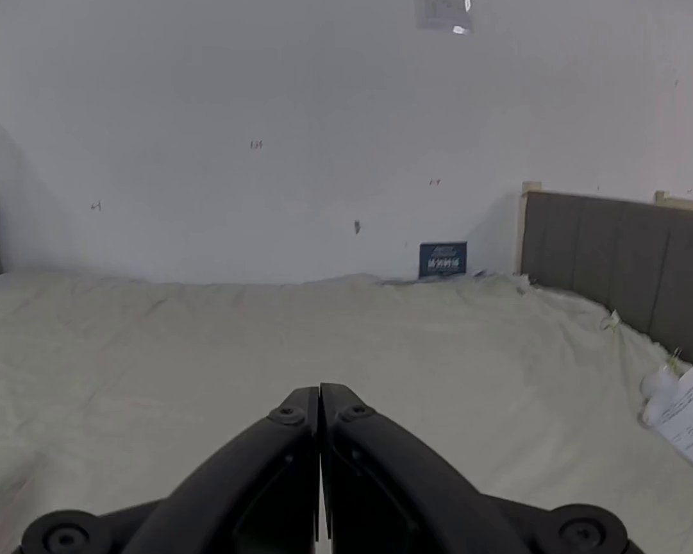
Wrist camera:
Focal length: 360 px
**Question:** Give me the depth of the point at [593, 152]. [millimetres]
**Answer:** 1230

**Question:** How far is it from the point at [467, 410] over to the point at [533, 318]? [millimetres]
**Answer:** 387

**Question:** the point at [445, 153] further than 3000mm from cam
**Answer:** no

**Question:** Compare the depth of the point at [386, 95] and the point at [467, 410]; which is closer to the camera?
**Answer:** point at [467, 410]

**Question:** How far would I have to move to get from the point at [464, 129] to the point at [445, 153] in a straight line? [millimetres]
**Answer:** 117

